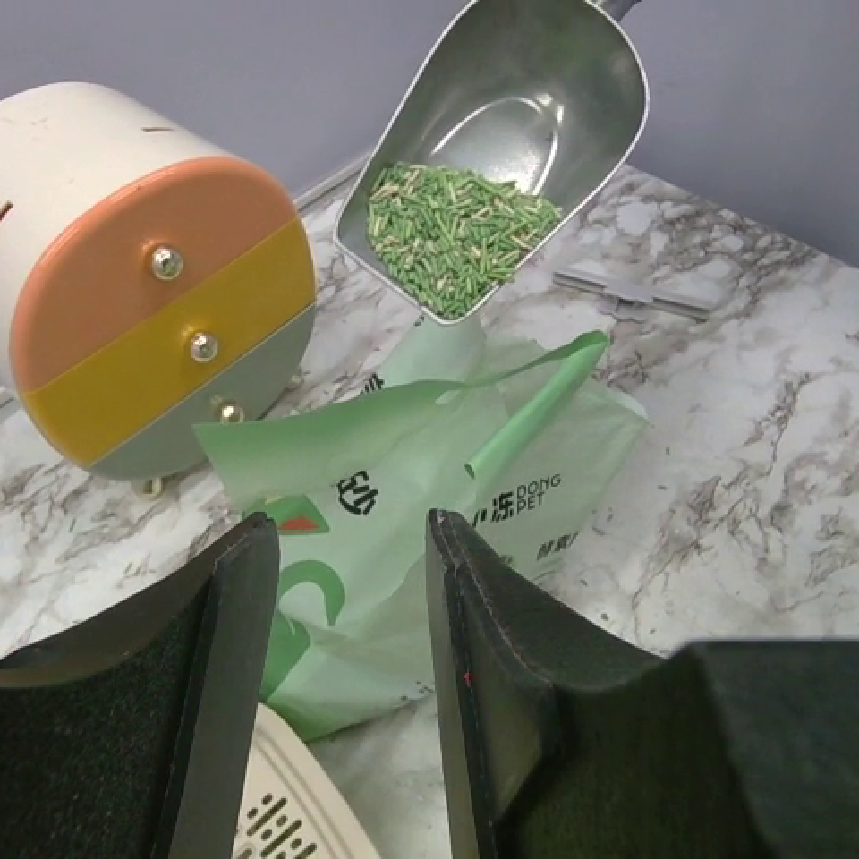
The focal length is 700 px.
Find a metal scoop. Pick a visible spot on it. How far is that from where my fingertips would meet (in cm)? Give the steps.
Where the fingertips would meet: at (350, 526), depth ~ 14.9 cm
Metal scoop: at (527, 97), depth ~ 28.1 cm
Ahead = object depth - fingertip depth = 28.1 - 14.9 = 13.2 cm
Right of the fingertips ~ 6.5 cm
Down from the fingertips ~ -15.6 cm
Total distance = sqrt(ahead**2 + right**2 + down**2) = sqrt(13.2**2 + 6.5**2 + (-15.6)**2) = 21.4 cm
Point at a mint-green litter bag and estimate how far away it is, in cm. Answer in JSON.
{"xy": [534, 469], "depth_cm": 33.4}
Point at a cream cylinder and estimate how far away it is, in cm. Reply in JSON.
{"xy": [22, 169], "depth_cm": 42.5}
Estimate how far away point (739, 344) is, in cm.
62.6
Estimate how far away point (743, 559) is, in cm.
51.3
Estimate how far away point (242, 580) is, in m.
0.11
